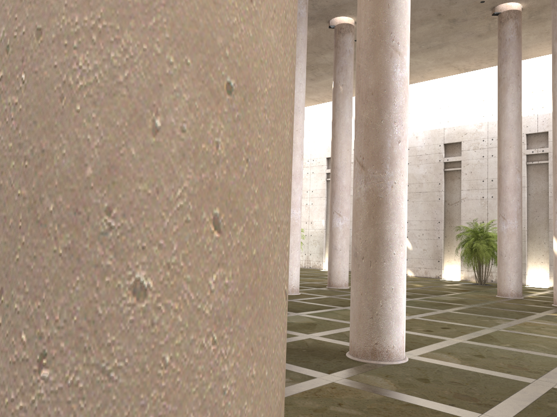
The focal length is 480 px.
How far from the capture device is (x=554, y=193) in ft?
49.1

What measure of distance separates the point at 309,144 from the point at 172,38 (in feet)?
106

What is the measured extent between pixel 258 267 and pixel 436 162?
2716 centimetres

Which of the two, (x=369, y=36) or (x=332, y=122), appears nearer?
(x=369, y=36)

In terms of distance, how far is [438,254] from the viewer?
1027 inches

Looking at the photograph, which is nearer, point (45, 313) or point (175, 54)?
point (45, 313)

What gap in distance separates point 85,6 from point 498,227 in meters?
18.3

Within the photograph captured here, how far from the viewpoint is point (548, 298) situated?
17.0 meters

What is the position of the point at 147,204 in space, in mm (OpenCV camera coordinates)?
(-224, -7, 824)

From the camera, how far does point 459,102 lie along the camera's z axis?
25934mm

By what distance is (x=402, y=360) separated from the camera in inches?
266

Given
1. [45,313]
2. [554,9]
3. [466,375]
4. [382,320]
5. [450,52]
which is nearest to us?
[45,313]

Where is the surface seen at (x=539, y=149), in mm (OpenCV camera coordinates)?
(12480, -2824, 23081)

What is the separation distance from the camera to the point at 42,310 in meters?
0.78

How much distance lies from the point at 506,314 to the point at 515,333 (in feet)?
10.3

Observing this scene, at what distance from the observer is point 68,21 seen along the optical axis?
82 cm

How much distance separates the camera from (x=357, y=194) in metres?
7.06

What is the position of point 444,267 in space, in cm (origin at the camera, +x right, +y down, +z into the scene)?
(893, 321, 2601)

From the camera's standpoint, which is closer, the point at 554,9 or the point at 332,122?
the point at 554,9

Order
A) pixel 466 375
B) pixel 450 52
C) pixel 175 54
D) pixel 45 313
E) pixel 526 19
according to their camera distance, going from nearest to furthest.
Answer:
pixel 45 313
pixel 175 54
pixel 466 375
pixel 526 19
pixel 450 52

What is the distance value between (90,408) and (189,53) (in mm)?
627

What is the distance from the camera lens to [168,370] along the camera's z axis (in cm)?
83

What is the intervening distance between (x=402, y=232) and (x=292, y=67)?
603cm
